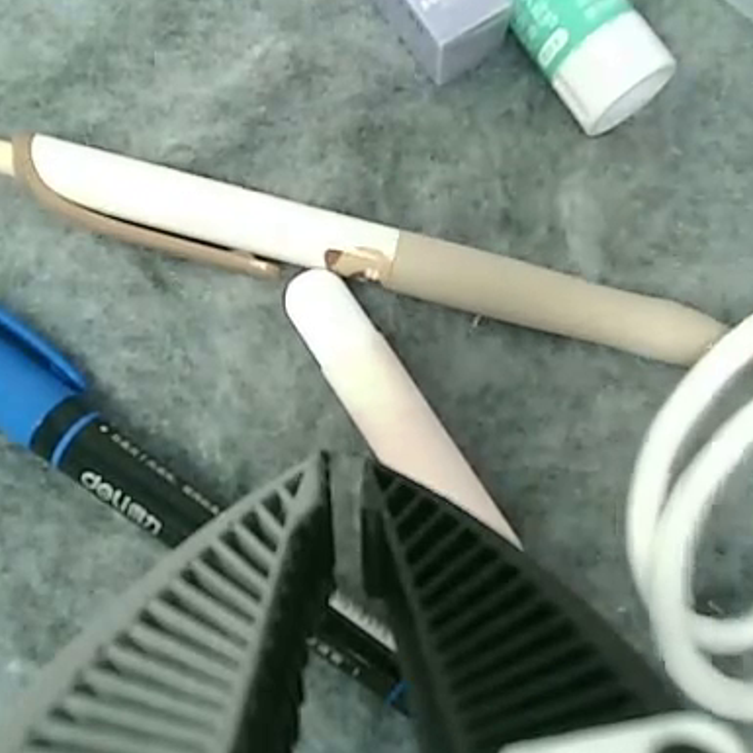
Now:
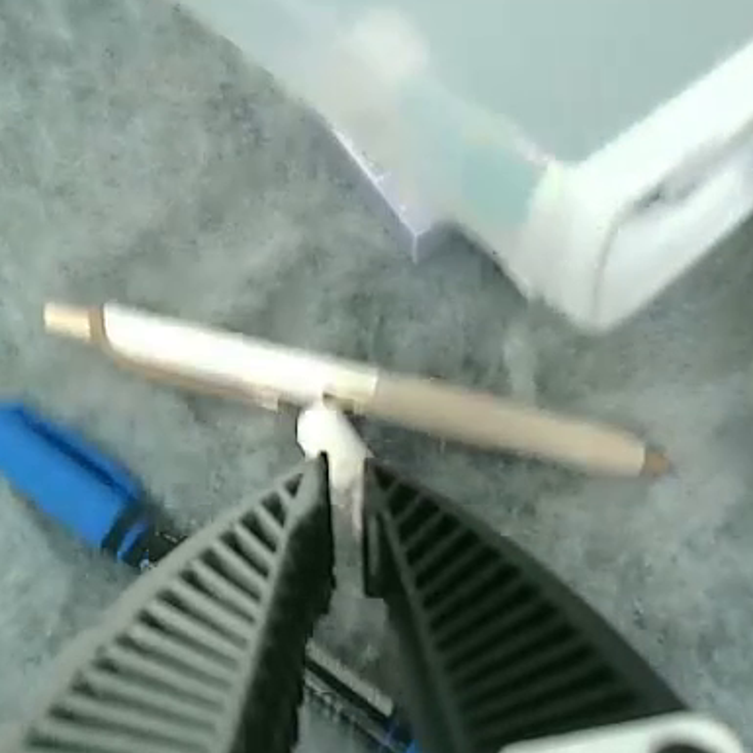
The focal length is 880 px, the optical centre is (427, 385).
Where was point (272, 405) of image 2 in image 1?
[251, 267]
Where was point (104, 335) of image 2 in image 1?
[34, 178]
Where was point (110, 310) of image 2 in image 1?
[41, 146]
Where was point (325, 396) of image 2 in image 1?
[324, 263]
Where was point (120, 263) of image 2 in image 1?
[54, 83]
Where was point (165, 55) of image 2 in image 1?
out of view
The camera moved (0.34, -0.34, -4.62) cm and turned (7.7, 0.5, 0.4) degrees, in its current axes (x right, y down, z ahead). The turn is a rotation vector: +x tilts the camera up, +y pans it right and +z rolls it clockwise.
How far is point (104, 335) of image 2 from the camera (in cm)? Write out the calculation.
Match in image 1: (34, 178)
Lens distortion: small
Corrected for the turn = (34, 178) rotated by (-7.7, -0.5, -0.4) degrees = (32, 302)
Shift in x = 32 − 104 = -72 px
Pixels from centre = 32 − 427 = -395 px
Depth = (focal length × move right − pixels from centre × move ahead) / shift = (880 × 0.34 − (-395) × (-4.62)) / (-72) = (299.2 − 1824.9) / (-72) = -1525.7 / (-72) = 21.2 cm
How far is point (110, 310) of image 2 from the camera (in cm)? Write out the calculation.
Match in image 1: (41, 146)
Lens distortion: small
Corrected for the turn = (41, 146) rotated by (-7.7, -0.5, -0.4) degrees = (41, 271)
Shift in x = 41 − 110 = -69 px
Pixels from centre = 41 − 427 = -386 px
Depth = (focal length × move right − pixels from centre × move ahead) / shift = (880 × 0.34 − (-386) × (-4.62)) / (-69) = (299.2 − 1783.32) / (-69) = -1484.12 / (-69) = 21.5 cm
